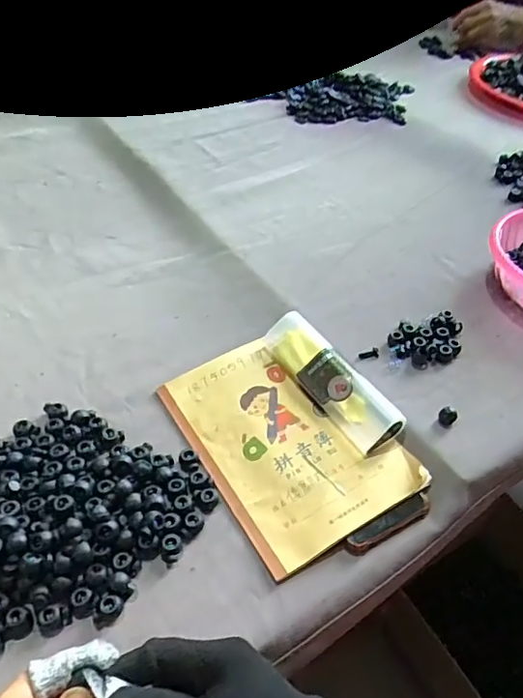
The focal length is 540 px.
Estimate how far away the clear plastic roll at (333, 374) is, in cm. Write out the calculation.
Edge pixels: (272, 325), (388, 441)
Physical span ~ 14.5 cm
Span in the image = sqrt((388 - 272)**2 + (441 - 325)**2) = 164 px
Distance = focal length * physical span / span in the image = 540 * 14.5 / 164 = 47.7 cm
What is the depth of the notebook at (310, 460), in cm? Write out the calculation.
Edge pixels: (236, 348), (354, 533)
Physical span ~ 18.1 cm
Span in the image = sqrt((354 - 236)**2 + (533 - 348)**2) = 219 px
Distance = focal length * physical span / span in the image = 540 * 18.1 / 219 = 44.6 cm
